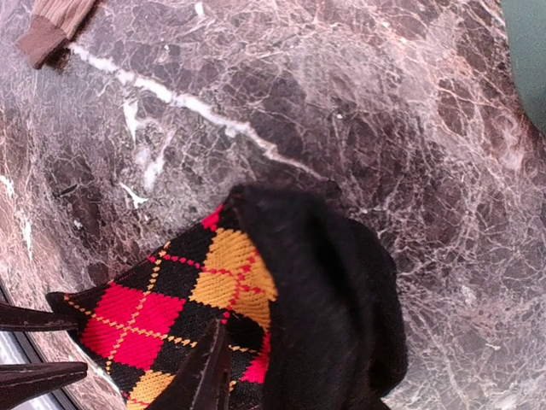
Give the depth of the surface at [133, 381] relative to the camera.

About 0.100 m.

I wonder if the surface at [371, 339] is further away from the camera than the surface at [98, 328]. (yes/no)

No.

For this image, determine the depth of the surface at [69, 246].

About 0.139 m.

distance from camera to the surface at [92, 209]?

About 0.130 m.

